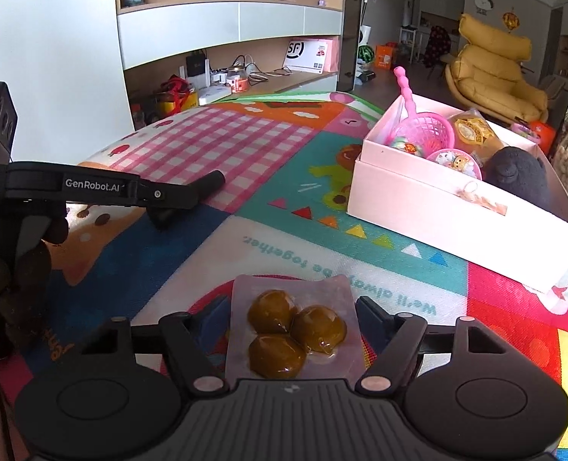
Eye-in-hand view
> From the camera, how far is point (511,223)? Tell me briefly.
The camera is separated from point (511,223) by 155 mm.
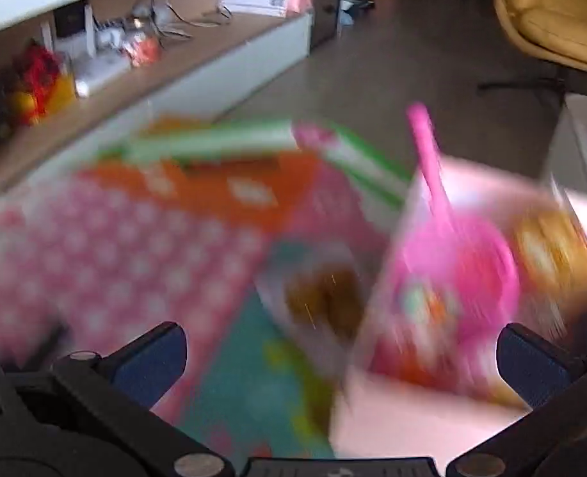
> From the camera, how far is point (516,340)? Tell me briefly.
The camera is separated from point (516,340) by 109 mm.
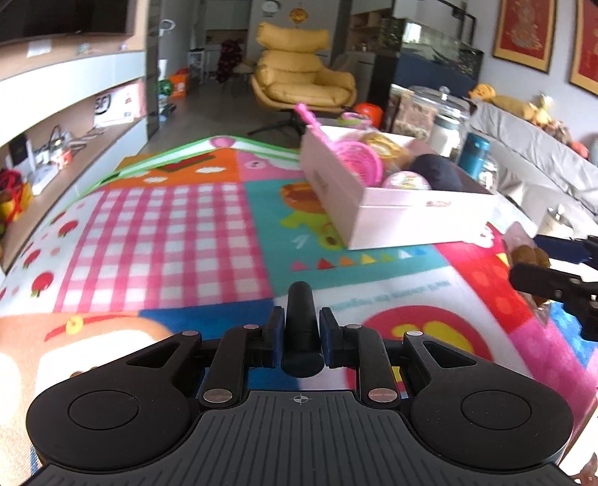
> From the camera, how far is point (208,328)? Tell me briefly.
The camera is separated from point (208,328) by 187 mm.
